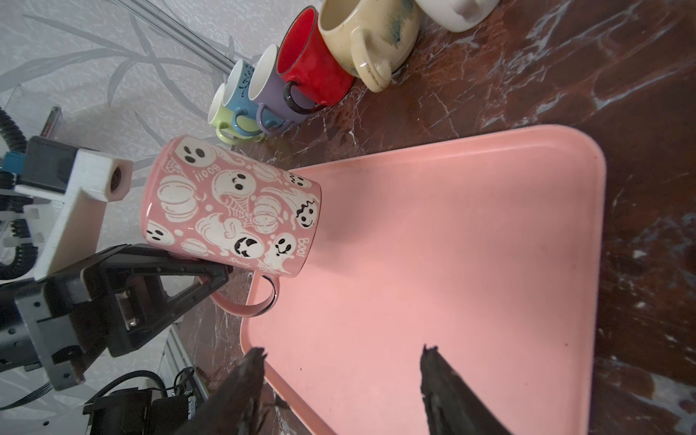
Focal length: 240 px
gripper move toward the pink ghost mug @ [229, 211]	7.8 cm to the left, 1.7 cm up and 9.1 cm forward
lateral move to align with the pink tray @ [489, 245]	10.8 cm to the right
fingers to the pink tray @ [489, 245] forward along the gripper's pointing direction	9.0 cm
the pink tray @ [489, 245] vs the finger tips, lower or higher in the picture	higher
